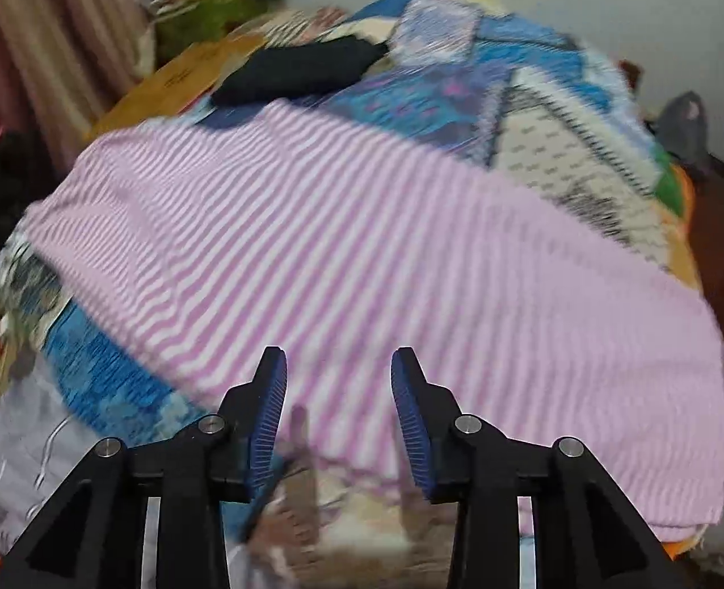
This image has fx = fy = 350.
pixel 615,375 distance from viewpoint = 18.9 centimeters
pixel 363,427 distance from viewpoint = 16.4 centimeters
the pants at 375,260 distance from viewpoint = 22.0 centimeters
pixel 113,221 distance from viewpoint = 29.4 centimeters
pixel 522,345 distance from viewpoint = 19.3 centimeters
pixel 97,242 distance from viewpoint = 27.9 centimeters
